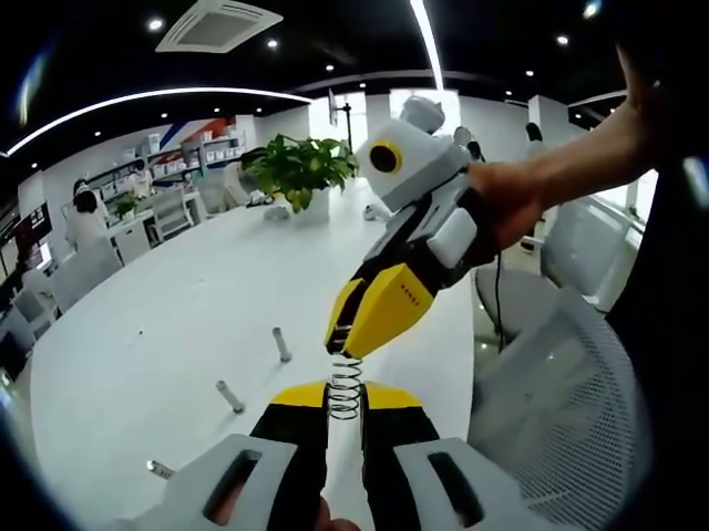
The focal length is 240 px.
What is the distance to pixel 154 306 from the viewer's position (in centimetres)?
42.1

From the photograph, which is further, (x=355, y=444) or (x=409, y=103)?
(x=355, y=444)

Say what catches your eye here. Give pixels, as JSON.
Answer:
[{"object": "small coil spring", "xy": [346, 379]}]

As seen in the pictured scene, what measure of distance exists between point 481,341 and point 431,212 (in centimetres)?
134.6

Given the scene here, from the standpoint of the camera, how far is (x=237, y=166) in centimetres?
145.1

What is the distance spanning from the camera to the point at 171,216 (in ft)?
7.384

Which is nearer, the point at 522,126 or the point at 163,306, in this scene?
the point at 163,306

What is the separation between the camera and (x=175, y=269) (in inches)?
23.15

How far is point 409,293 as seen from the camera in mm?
108

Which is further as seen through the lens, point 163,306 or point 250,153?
point 250,153

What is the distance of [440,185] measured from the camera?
147 millimetres

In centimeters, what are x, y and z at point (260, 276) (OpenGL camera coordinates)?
(-20.4, 0.1, -52.1)

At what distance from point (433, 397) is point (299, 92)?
267.17 inches

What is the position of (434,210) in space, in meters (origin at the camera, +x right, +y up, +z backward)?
(0.052, 0.039, -0.130)

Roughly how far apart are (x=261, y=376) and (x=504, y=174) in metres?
0.356

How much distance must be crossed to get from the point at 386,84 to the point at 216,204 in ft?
17.005

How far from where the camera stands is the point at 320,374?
0.942 feet

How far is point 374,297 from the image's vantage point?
0.107m
